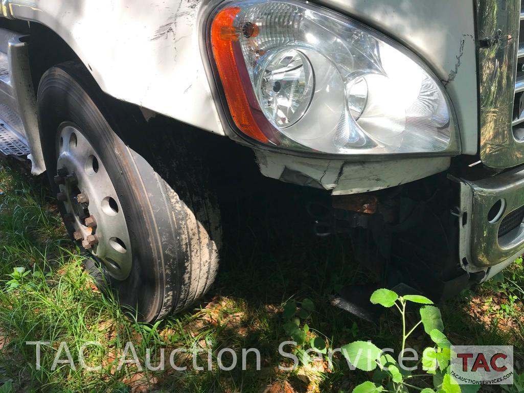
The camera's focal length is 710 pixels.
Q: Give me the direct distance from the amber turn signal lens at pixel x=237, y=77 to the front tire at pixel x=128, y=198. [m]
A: ~0.60 meters
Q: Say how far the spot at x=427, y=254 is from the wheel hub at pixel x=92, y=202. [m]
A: ~1.06 meters
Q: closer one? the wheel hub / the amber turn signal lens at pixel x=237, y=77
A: The amber turn signal lens
